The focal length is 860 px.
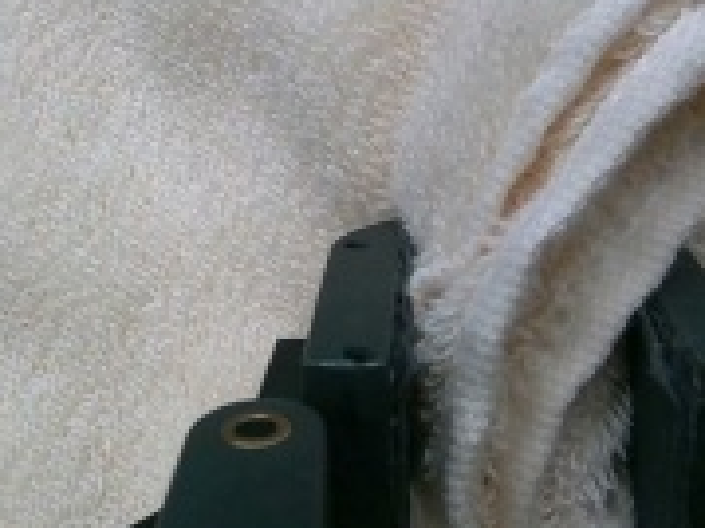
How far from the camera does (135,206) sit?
0.106 metres

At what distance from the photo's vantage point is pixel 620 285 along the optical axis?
0.076 metres

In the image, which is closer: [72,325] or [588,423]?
[588,423]

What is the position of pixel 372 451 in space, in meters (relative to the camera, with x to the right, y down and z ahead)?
(0.002, 0.016, 0.073)

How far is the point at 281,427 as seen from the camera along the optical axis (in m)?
0.069

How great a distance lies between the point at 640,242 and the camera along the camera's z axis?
0.250ft

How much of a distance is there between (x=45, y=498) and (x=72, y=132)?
0.045 metres

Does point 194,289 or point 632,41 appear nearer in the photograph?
point 632,41

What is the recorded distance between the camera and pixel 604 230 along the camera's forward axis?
0.076 metres

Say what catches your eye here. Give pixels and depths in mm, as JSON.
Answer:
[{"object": "towel", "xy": [84, 222], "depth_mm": 110}]

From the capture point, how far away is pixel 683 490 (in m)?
0.072

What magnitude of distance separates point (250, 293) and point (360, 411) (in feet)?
0.098

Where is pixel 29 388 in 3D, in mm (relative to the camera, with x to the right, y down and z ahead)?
(-39, 15, 107)

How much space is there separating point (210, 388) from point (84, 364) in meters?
0.017

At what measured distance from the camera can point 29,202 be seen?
11.5cm

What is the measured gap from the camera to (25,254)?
114mm

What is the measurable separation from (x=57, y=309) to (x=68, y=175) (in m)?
0.017
